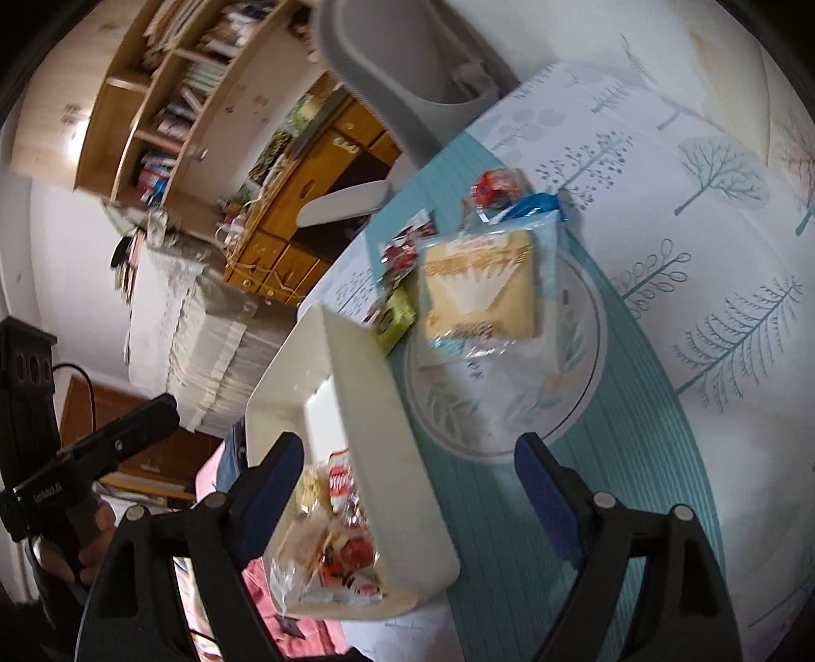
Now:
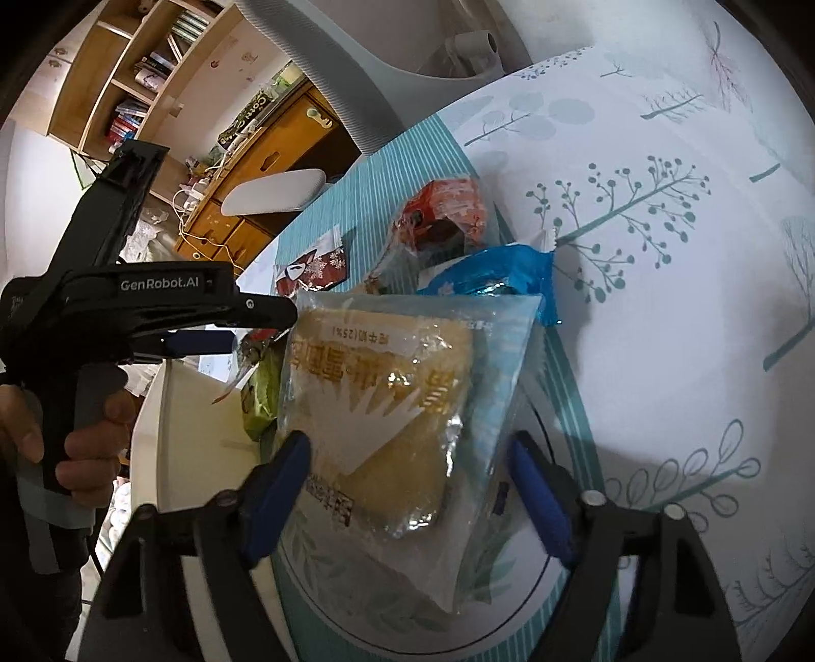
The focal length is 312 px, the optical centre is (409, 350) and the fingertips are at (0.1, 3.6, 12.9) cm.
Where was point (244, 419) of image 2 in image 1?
[380, 339]
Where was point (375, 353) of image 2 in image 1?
[486, 250]
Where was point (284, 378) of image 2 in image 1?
[423, 287]
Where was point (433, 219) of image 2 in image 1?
[493, 190]
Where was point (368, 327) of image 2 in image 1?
[479, 239]
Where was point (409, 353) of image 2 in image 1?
[504, 244]
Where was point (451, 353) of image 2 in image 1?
[523, 240]
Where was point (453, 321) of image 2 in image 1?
[520, 228]
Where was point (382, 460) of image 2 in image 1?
[503, 295]
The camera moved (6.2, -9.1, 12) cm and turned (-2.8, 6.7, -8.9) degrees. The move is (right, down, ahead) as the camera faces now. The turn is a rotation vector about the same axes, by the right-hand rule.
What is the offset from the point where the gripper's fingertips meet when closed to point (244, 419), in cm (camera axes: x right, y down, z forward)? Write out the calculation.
In image 1: (380, 339)
Lens distortion: too large to triangulate
Depth ≈ 21.6 cm
Right of the camera ≈ -12.9 cm
Down from the camera ≈ 5.4 cm
From the fingertips = (right, down, depth) - fingertips = (-12.9, 5.4, 21.6) - (0.1, 3.6, 12.9) = (-13.0, 1.8, 8.7) cm
Is that point where the fingertips would close? no
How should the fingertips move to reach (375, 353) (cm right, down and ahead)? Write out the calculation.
In image 1: (486, 250)
Lens distortion: too large to triangulate
Depth ≈ 13.2 cm
Right of the camera = (x - centre x) × depth / focal length = (375 - 409) × 13.2 / 312 = -1.4 cm
Down from the camera = (y - centre y) × depth / focal length = (353 - 350) × 13.2 / 312 = 0.1 cm
From the fingertips = (right, down, depth) - fingertips = (-1.4, 0.1, 13.2) - (0.1, 3.6, 12.9) = (-1.5, -3.5, 0.3) cm
Is that point where the fingertips would close? no
